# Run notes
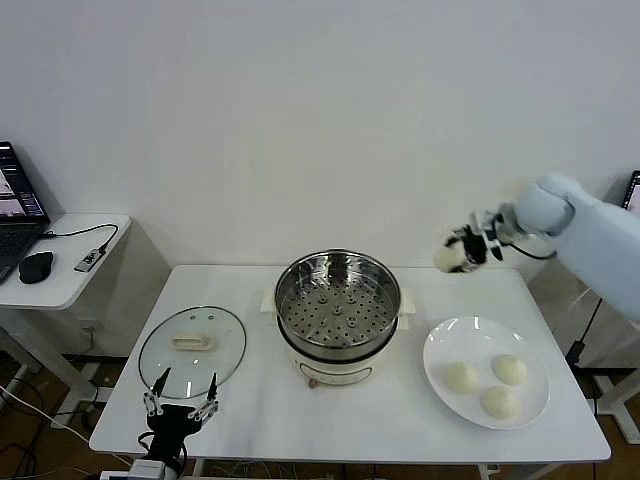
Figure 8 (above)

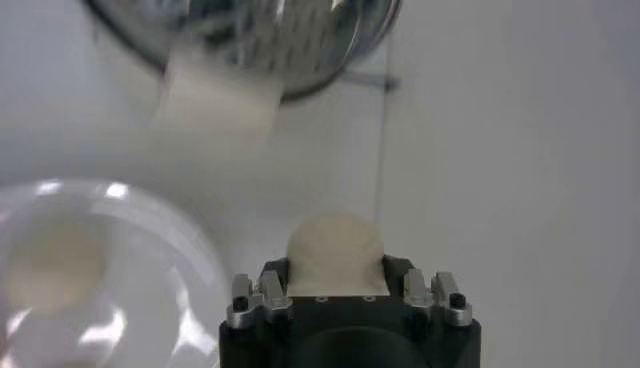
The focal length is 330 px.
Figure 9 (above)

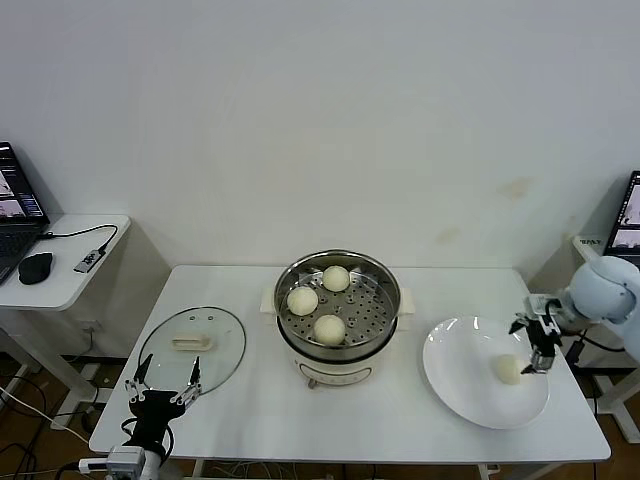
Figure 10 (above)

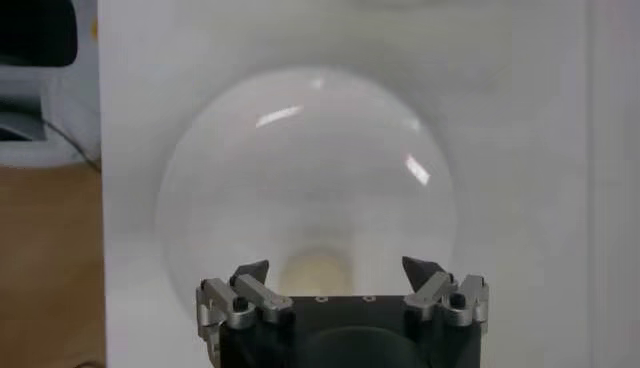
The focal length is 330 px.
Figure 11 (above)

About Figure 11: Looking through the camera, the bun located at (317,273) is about 36.2cm away.
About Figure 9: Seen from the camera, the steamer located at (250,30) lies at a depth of 31.5cm.
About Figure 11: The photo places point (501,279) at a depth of 41.4cm.
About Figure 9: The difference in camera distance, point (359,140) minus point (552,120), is -26.8cm.
